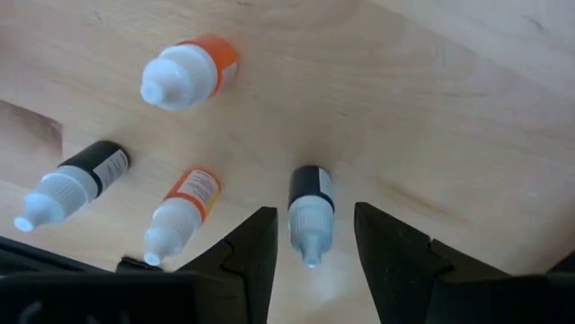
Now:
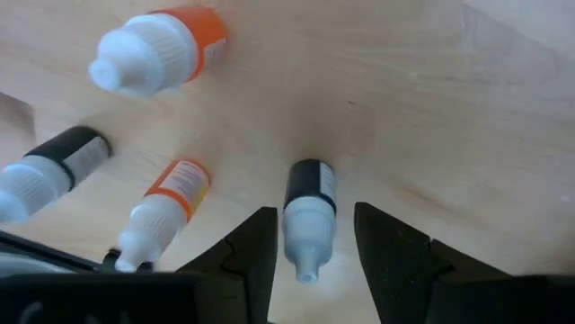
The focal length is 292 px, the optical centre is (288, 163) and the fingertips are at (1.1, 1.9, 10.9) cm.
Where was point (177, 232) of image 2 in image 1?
[194, 231]
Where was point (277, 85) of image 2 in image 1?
[279, 101]
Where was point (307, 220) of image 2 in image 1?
[310, 214]
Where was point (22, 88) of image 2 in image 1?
[53, 108]
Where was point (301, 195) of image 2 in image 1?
[303, 195]
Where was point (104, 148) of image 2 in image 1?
[125, 160]
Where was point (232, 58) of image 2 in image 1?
[242, 79]
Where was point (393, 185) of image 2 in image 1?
[382, 186]
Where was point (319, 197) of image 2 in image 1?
[319, 196]
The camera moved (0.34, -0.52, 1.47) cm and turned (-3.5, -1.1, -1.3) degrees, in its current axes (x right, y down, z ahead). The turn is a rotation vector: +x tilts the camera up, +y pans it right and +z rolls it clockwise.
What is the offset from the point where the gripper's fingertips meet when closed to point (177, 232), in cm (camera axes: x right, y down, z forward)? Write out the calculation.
In image 1: (194, 231)
Lens distortion: small
Corrected for the turn = (194, 231) rotated by (3.5, 1.1, 1.3) degrees = (200, 210)
Parallax in x = 200 − 177 = 23 px
Pixels from centre = 200 − 288 = -88 px
Depth = (focal length × move right − pixels from centre × move ahead) / parallax = (292 × 0.34 − (-88) × 1.47) / 23 = (99.28 − (-129.36)) / 23 = 228.64 / 23 = 9.9 cm
Right of the camera = (x − centre x) × depth / focal length = (177 − 288) × 9.9 / 292 = -3.8 cm
Down from the camera = (y − centre y) × depth / focal length = (232 − 163) × 9.9 / 292 = 2.3 cm
Offset = (right, down, depth) − fingertips = (-3.8, 2.3, 9.9) − (1.1, 1.9, 10.9) = (-4.9, 0.4, -1.0) cm
If I closed now, would that point be between the fingertips? maybe
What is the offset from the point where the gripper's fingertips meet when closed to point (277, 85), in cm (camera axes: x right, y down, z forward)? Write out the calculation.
In image 1: (279, 101)
Lens distortion: small
Corrected for the turn = (279, 101) rotated by (3.5, 1.1, 1.3) degrees = (286, 82)
Parallax in x = 286 − 277 = 9 px, too small to triangulate
Depth ≈ 9.9 cm
Right of the camera = (x − centre x) × depth / focal length = (277 − 288) × 9.9 / 292 = -0.4 cm
Down from the camera = (y − centre y) × depth / focal length = (85 − 163) × 9.9 / 292 = -2.6 cm
Offset = (right, down, depth) − fingertips = (-0.4, -2.6, 9.9) − (1.1, 1.9, 10.9) = (-1.5, -4.5, -1.0) cm
If I closed now, would that point be between the fingertips? no
